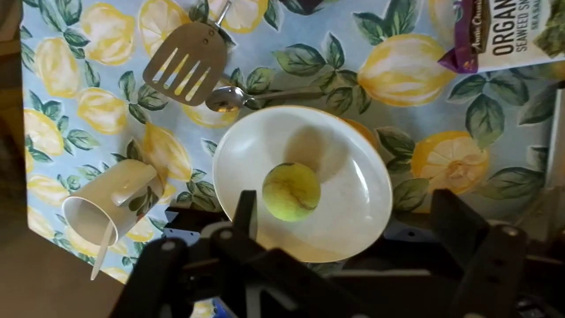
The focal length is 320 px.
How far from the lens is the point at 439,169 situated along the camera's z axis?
0.348 meters

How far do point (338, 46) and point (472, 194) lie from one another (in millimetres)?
213

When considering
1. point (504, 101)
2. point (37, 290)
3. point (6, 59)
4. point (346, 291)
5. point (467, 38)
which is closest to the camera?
point (346, 291)

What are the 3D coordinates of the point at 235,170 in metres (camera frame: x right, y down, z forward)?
(-0.063, 0.011, 0.410)

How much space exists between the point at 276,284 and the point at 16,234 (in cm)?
145.5

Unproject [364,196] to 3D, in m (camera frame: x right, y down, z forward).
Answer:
(0.093, 0.041, 0.376)

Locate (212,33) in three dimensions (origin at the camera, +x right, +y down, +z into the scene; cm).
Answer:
(-7.6, -13.5, 34.0)

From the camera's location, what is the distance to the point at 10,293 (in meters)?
1.081

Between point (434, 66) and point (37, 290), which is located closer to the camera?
point (434, 66)

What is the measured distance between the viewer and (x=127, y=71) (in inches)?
15.60

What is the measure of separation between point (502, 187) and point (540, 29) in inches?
6.33

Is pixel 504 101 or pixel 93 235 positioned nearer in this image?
pixel 504 101

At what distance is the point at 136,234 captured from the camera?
56.0 cm

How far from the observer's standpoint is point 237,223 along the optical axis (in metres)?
0.126

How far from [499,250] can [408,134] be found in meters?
0.257

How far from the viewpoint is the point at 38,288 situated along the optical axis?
3.656 ft

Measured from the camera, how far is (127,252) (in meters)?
0.595

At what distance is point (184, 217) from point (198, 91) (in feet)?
0.650

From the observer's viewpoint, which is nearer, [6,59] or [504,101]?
[504,101]

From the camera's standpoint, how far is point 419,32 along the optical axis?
0.294m

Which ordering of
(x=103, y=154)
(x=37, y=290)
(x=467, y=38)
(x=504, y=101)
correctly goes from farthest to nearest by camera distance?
(x=37, y=290) → (x=103, y=154) → (x=504, y=101) → (x=467, y=38)

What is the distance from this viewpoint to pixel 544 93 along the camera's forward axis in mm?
284

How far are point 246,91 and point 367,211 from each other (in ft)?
0.644
